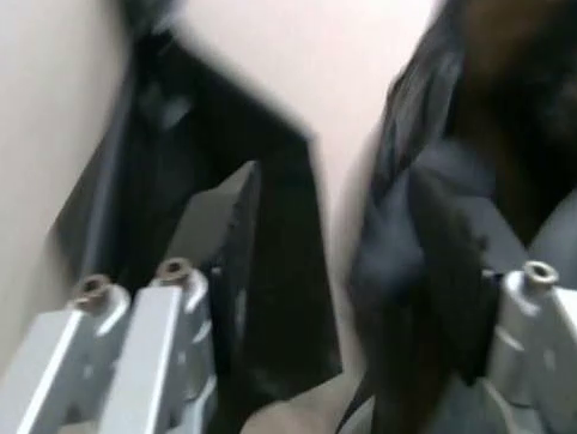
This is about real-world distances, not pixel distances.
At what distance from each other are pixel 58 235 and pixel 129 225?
0.056 meters

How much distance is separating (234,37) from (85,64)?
17.4cm

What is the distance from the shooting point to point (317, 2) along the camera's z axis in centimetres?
56.7

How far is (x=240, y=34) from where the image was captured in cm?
45.4

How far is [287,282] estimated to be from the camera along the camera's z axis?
1.472ft

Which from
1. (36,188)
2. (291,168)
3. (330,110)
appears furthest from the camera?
(330,110)

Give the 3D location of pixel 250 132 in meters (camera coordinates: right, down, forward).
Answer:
(-0.038, -0.065, 0.402)

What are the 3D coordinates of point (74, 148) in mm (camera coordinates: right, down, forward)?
(-172, -42, 317)

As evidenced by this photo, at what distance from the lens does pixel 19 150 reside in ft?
0.944

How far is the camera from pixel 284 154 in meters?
0.424

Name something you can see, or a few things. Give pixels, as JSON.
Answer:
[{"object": "bag", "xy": [460, 225]}]

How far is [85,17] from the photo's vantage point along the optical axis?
0.319 m

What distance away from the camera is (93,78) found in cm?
32.7

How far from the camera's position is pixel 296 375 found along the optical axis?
1.621ft

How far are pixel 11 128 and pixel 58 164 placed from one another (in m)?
0.036

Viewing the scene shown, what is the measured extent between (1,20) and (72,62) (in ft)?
0.160

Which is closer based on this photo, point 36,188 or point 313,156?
point 36,188

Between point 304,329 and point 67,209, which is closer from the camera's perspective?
point 67,209
